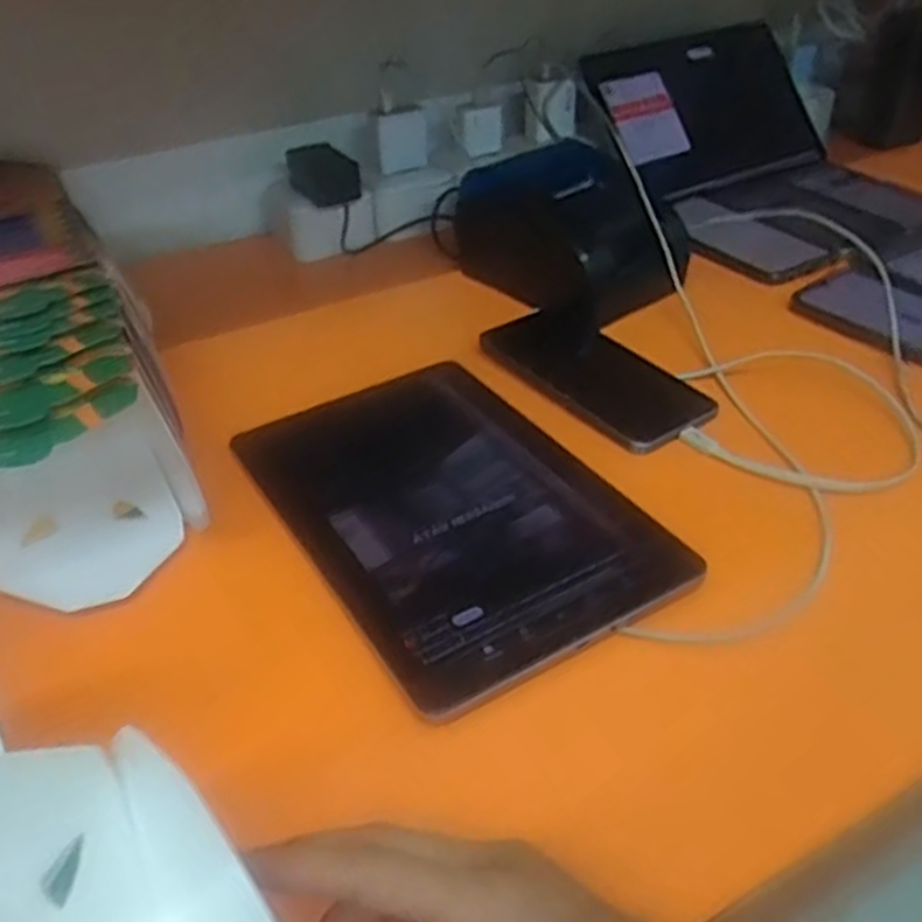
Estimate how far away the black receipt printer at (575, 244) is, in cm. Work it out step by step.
Opposite edges: (453, 232), (654, 233)
Actual span ~ 15.7 cm
Apparent span = sqrt((654 - 453)**2 + (233 - 232)**2) = 201 px
Focal length ~ 890 px
Depth = focal length * actual span / apparent span = 890 * 15.7 / 201 = 69.5 cm
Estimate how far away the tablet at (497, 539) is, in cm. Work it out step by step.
Opposite edges: (374, 385), (568, 656)
Actual span ~ 18.7 cm
Apparent span = sqrt((568 - 374)**2 + (656 - 385)**2) = 333 px
Depth = focal length * actual span / apparent span = 890 * 18.7 / 333 = 50.0 cm
